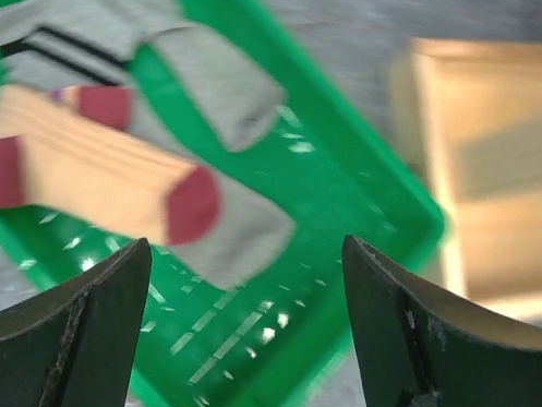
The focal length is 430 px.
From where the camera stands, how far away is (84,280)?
10.2 centimetres

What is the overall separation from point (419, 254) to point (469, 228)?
0.102 metres

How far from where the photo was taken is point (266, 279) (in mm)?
348

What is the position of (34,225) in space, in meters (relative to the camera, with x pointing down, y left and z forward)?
(0.016, 0.171, 0.300)

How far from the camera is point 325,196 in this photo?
0.371 metres

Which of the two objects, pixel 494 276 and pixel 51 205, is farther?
pixel 494 276

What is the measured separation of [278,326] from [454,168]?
8.62 inches

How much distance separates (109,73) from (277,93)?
13.6 centimetres

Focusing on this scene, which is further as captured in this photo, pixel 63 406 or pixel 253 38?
pixel 253 38

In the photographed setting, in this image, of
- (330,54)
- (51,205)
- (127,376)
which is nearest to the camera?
(127,376)

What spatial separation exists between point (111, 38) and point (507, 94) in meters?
0.379

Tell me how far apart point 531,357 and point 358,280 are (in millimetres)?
78

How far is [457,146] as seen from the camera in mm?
410

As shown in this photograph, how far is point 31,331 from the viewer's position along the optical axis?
7.1cm

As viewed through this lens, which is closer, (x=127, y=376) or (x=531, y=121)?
(x=127, y=376)

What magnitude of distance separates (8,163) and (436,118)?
12.59 inches

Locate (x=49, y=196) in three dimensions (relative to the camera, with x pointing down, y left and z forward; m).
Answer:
(-0.004, 0.153, 0.287)

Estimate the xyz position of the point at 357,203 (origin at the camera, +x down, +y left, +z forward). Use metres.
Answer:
(0.000, -0.075, 0.378)

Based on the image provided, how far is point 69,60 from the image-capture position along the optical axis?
0.320m

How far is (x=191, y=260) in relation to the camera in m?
0.331

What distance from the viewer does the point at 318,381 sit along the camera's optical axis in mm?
292

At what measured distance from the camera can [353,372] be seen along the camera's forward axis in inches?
14.20

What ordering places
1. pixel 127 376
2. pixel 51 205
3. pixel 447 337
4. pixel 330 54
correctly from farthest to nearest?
pixel 330 54, pixel 51 205, pixel 127 376, pixel 447 337
